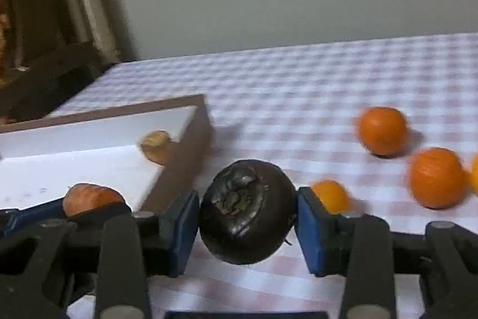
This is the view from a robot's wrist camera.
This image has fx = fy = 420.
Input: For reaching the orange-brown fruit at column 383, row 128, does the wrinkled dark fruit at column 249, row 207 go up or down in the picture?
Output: up
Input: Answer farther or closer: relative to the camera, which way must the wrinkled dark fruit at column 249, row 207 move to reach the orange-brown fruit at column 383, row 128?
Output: farther
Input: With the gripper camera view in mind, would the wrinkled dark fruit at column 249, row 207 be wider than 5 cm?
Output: no
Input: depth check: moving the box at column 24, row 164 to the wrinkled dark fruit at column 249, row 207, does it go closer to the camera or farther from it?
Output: closer
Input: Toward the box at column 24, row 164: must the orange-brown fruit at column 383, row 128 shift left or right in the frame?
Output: left
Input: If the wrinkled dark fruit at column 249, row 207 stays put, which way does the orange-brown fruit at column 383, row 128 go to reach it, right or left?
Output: left
